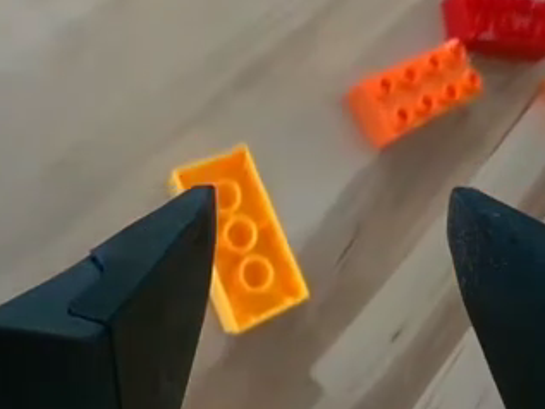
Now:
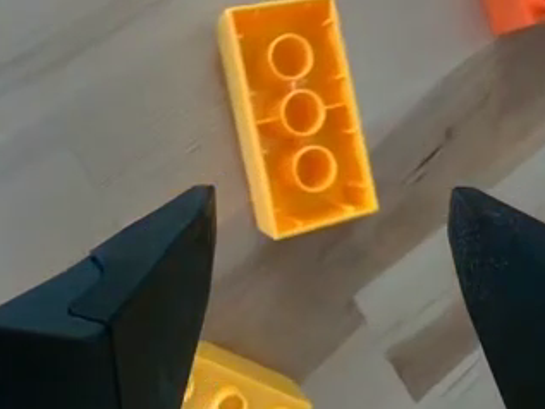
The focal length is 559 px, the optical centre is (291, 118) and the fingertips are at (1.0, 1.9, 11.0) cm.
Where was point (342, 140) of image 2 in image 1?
[274, 248]
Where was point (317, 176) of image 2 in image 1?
[259, 279]
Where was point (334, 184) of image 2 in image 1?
[273, 283]
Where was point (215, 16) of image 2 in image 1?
[166, 177]
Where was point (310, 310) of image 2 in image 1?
[277, 390]
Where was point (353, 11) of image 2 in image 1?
[264, 154]
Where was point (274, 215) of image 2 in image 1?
[233, 315]
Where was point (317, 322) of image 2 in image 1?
[284, 398]
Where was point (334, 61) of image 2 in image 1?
[257, 192]
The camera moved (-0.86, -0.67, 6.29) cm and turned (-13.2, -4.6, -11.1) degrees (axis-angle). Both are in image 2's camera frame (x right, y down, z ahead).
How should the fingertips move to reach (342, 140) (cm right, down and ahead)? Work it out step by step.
Same point in image 1: (274, 248)
Lens distortion: small
Without the rotation = (274, 248) rotated by (13.2, 4.6, 11.1) degrees = (307, 116)
Parallax in x = 307 - 342 = -35 px
Pixels from centre = 307 - 291 = 16 px
Depth = (focal length * move right - pixels from centre * move ahead) / parallax = (559 * (-0.86) - 16 * 6.29) / (-35) = (-480.74 - 100.64) / (-35) = -581.38 / (-35) = 16.6 cm
Right of the camera = (x - centre x) * depth / focal length = (342 - 291) * 16.6 / 559 = 1.5 cm
Down from the camera = (y - centre y) * depth / focal length = (140 - 118) * 16.6 / 559 = 0.7 cm
From the fingertips = (right, down, depth) - fingertips = (1.5, 0.7, 16.6) - (1.0, 1.9, 11.0) = (0.5, -1.2, 5.6) cm
Would closing now pinch that exact spot? no
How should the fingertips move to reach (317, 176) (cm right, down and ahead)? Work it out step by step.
Same point in image 1: (259, 279)
Lens distortion: small
Without the rotation = (259, 279) rotated by (13.2, 4.6, 11.1) degrees = (287, 142)
Parallax in y = 142 - 176 = -34 px
Pixels from centre = 142 - 118 = 24 px
Depth = (focal length * move down - pixels from centre * move ahead) / parallax = (559 * (-0.67) - 24 * 6.29) / (-34) = (-374.53 - 150.96) / (-34) = -525.49 / (-34) = 15.5 cm
Right of the camera = (x - centre x) * depth / focal length = (317 - 291) * 15.5 / 559 = 0.7 cm
Down from the camera = (y - centre y) * depth / focal length = (176 - 118) * 15.5 / 559 = 1.6 cm
From the fingertips = (right, down, depth) - fingertips = (0.7, 1.6, 15.5) - (1.0, 1.9, 11.0) = (-0.3, -0.3, 4.5) cm
Would closing now pinch that exact spot? no
